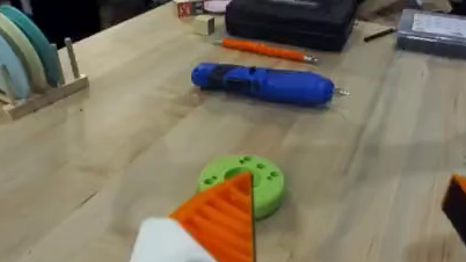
How far is the screwdriver near (281, 86) from me, looking through this camera, in centimeters? No need to be exact. Write numbers in words. -> Fifty-eight centimetres
Before I do anything, I need to know how wide the screwdriver near (281, 86) is. I need it in centimeters. No need to be exact. Write numbers in words. -> Four centimetres
The screwdriver near (281, 86) — real length, in centimeters? No need to be exact. Write numbers in words. -> Twenty-four centimetres
